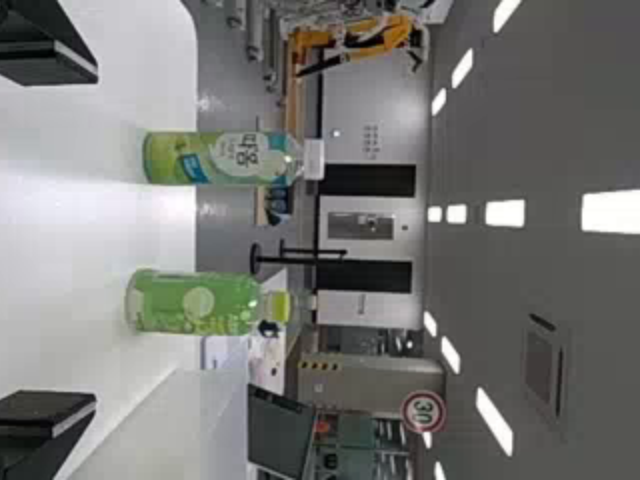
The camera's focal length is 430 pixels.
What's the depth to the spot at pixel [369, 271]? I need it in feet.
approximately 32.0 feet
Depth-wise, the spot at pixel [369, 33] or the spot at pixel [147, 25]: which comes first?
the spot at pixel [147, 25]
How far does the camera sit from the spot at pixel [469, 25]? I need it in feet.
approximately 22.9 feet
Distance from the spot at pixel [241, 205] to the spot at pixel [469, 25]? I need it in feet.
approximately 17.5 feet
Which is the far one, the spot at pixel [443, 115] or the spot at pixel [593, 333]?
the spot at pixel [443, 115]
Depth reading at the spot at pixel [241, 205]? I need it in feet.
approximately 13.1 feet
Let me check the distance from the spot at pixel [443, 115] to the spot at pixel [147, 25]. I need it in feet.
approximately 29.3 feet
